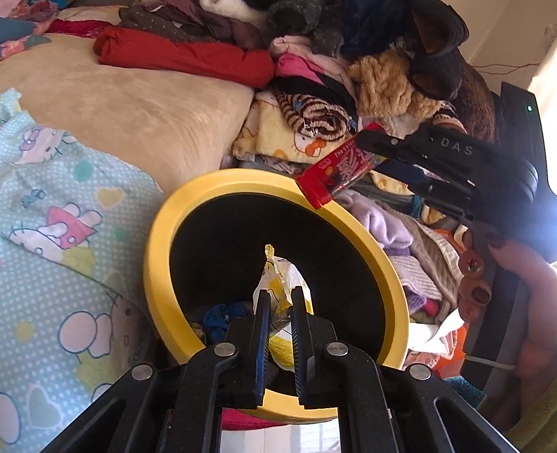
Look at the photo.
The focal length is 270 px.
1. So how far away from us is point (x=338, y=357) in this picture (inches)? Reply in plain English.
Point (x=338, y=357) lies at roughly 2.9 inches from the camera.
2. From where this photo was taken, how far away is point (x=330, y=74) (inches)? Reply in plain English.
Point (x=330, y=74) has a depth from the camera of 26.8 inches.
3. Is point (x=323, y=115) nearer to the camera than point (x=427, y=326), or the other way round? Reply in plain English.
Looking at point (x=427, y=326) and point (x=323, y=115), what sits nearer the lens is point (x=427, y=326).
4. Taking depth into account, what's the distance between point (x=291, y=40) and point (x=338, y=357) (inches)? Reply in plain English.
The estimated distance from point (x=338, y=357) to point (x=291, y=40) is 31.6 inches.
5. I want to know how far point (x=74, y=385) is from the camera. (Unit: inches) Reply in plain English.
The depth at point (x=74, y=385) is 4.6 inches.
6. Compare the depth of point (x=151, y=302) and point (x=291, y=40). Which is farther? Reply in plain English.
Of the pair point (x=151, y=302) and point (x=291, y=40), the one farther out is point (x=291, y=40).
